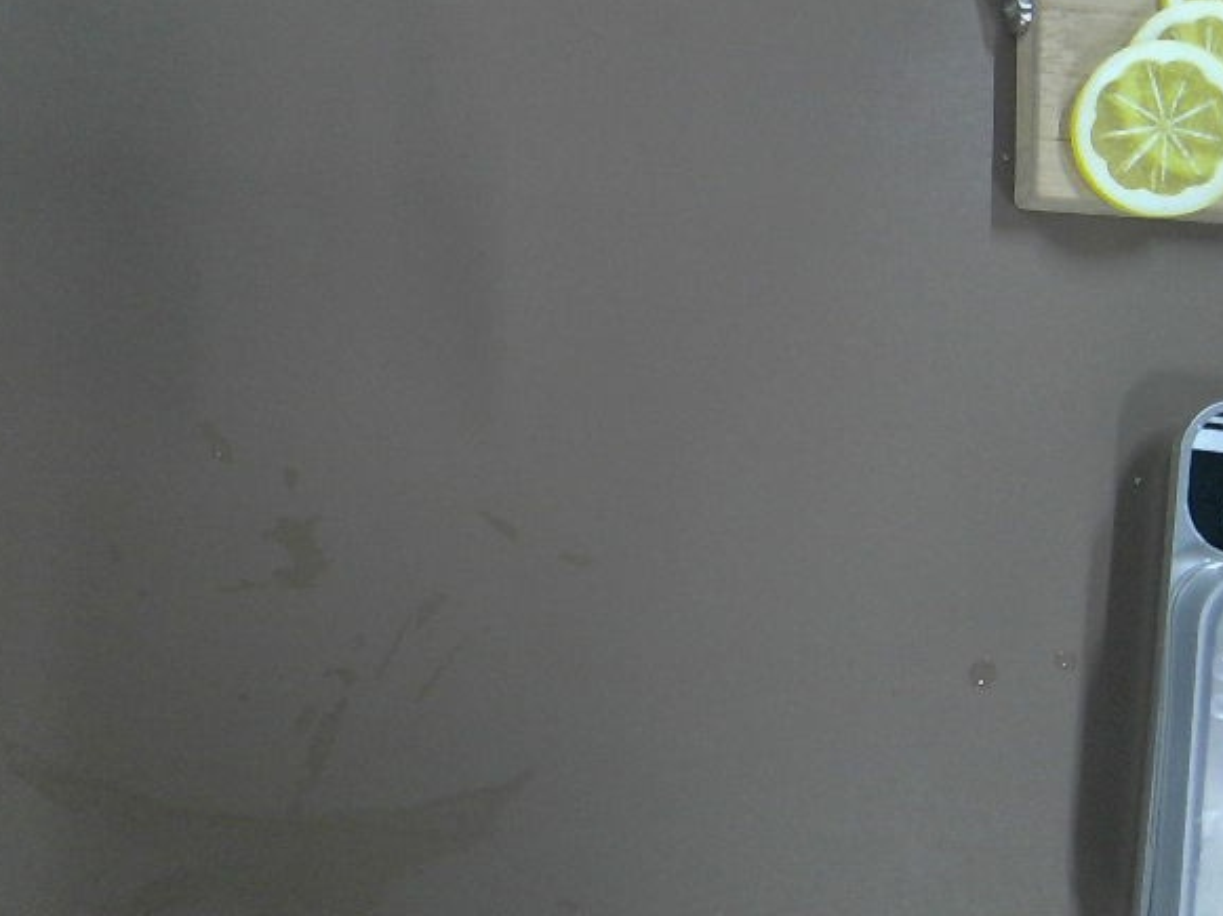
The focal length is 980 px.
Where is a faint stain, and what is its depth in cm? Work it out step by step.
Location: (295, 535)
Edge pixels: (289, 517), (305, 587)
Size in the image = √((305 − 289)² + (587 − 517)²) = 72 px
Physical size ≈ 2.3 cm
Depth = focal length × physical size / size in the image = 980 × 2.3 / 72 = 31.3 cm
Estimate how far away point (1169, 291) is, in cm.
34.5
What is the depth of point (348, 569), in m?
0.32
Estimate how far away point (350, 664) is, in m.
0.32
